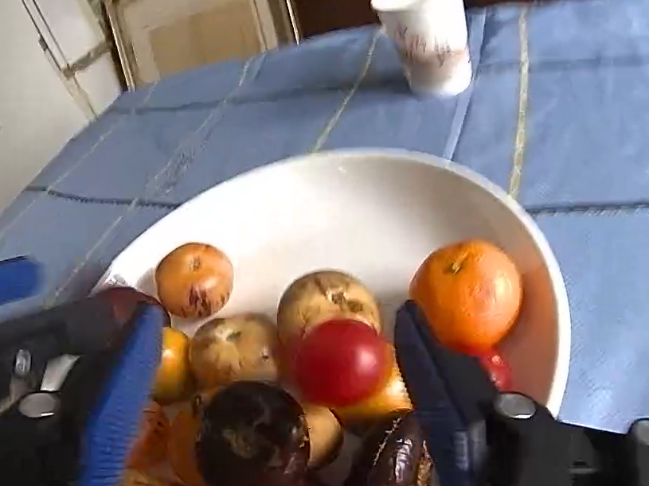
The depth of the tan round fruit near <195, 277> is 0.252 m.
The depth of the white bowl is 0.281 m.
The depth of the red tomato near <341, 356> is 0.139 m.
